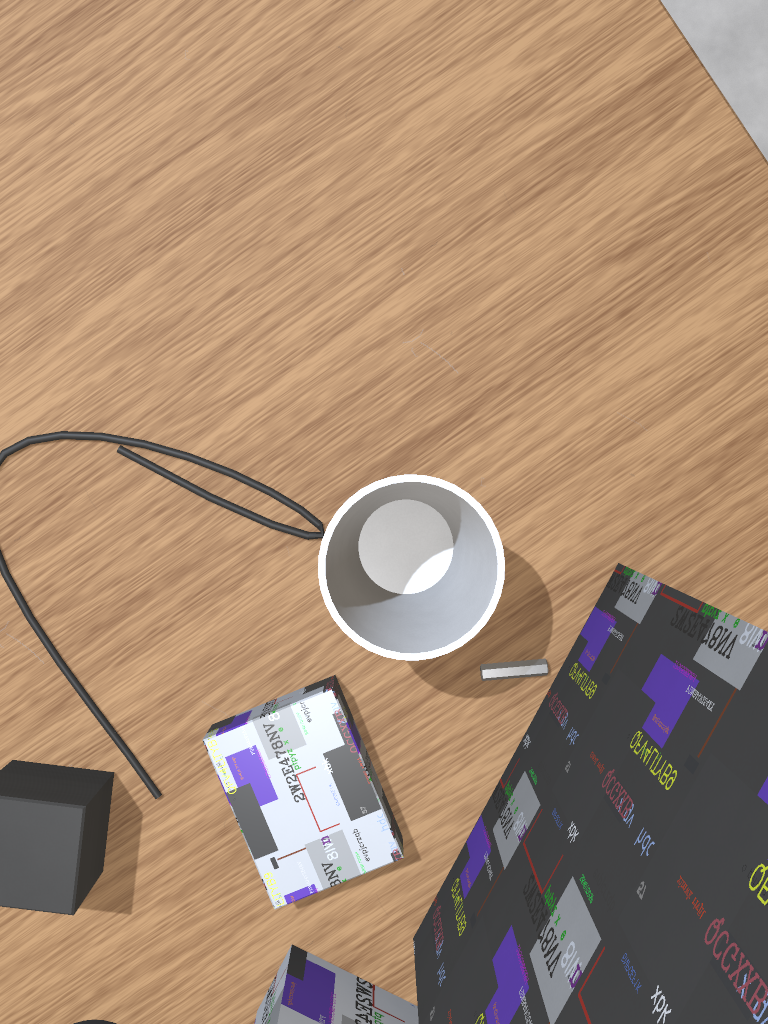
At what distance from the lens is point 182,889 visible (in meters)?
0.523

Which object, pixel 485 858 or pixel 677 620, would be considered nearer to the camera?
pixel 677 620

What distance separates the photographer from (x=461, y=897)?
0.479 m

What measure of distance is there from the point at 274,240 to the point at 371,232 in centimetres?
4.8

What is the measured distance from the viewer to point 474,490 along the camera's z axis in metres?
0.511

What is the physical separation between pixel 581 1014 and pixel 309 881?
21.3cm

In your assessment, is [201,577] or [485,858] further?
[201,577]

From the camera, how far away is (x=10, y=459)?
20.07 inches

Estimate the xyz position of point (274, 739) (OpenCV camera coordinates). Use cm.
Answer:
(-5.3, 10.9, 48.8)

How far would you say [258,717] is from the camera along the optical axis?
48.9 cm

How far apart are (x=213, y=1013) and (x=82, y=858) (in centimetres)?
12.3

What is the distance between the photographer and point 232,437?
1.671 feet

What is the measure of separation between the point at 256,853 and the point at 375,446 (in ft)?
0.679

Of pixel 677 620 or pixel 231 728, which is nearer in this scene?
pixel 677 620

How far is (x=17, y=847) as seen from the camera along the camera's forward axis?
46.8cm

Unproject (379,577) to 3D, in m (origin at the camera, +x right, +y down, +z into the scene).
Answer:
(-0.002, 0.033, 0.510)

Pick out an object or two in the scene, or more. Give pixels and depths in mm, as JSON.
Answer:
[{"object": "block", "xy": [51, 834], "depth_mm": 468}]

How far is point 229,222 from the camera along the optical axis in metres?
0.503
